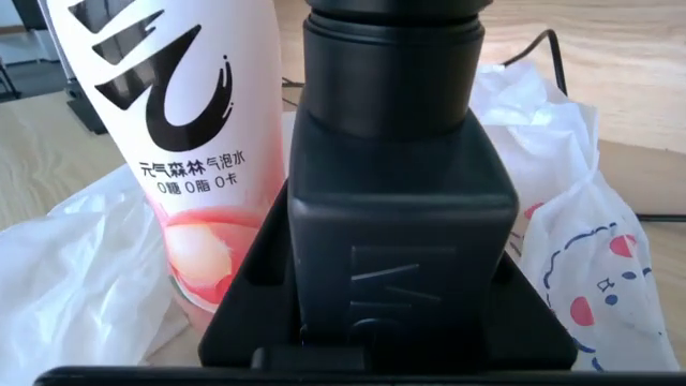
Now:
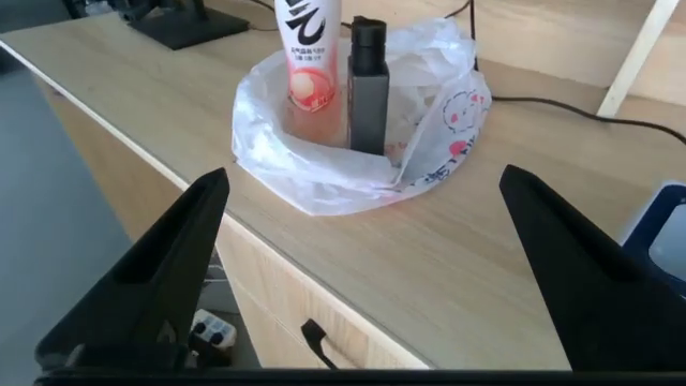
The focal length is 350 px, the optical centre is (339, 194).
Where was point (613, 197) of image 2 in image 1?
out of view
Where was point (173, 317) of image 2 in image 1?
on the gripper
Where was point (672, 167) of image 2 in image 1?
out of view
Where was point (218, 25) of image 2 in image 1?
hidden
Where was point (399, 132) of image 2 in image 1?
hidden
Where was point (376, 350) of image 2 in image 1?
out of view
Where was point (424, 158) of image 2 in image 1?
out of view
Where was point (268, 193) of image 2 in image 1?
out of view
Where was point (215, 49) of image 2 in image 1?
hidden
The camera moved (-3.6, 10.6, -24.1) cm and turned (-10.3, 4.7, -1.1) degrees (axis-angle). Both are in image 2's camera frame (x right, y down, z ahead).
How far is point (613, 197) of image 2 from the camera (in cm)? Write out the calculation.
Same point in image 1: out of view, so can't triangulate
Depth by eye ≈ 36.3 cm
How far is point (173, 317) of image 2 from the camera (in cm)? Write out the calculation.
Same point in image 1: it moves with the camera, so can't triangulate
Depth by eye ≈ 8.0 cm
